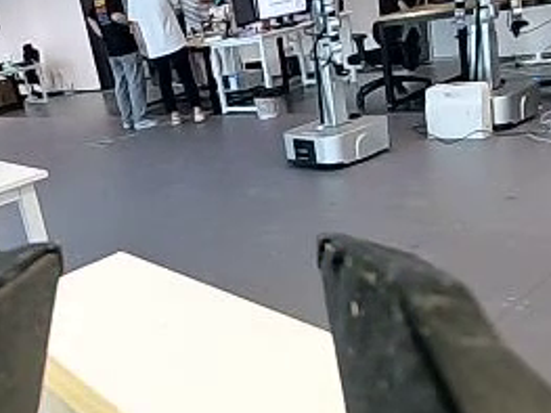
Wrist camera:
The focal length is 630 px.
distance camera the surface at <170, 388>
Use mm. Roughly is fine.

550 millimeters

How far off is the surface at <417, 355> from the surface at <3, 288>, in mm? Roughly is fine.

49 millimeters

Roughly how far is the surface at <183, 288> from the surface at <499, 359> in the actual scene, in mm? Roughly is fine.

677 millimeters

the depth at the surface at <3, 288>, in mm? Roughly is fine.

75 millimeters

